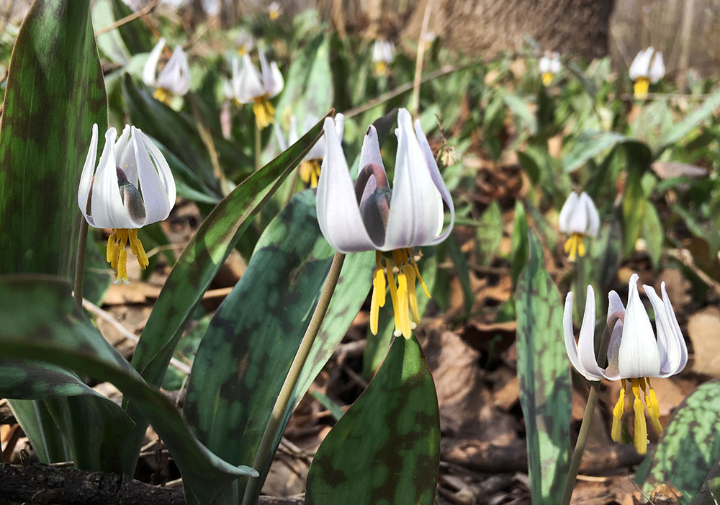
<question>Depth of the yellow stamen cluster at (x=397, y=290) from the viewer, in millimetres?</question>
<answer>248mm.</answer>
<question>Give the range difference of the broad lance-shaped leaf at (x=207, y=264) relative to the curved white petal at (x=411, y=194). Give it in millimetres.</question>
<answer>52mm.</answer>
<question>What's the camera's distance to the pale lavender petal at (x=339, y=199), in millimetres?</question>
<answer>219mm.</answer>
<question>Need depth of pixel (x=277, y=369) from the camera. Give it in millimetres.</question>
<answer>275mm.</answer>
<question>What's the distance from my viewpoint to the slender flower stem at (x=81, y=260), in millimetres?</question>
<answer>260mm.</answer>
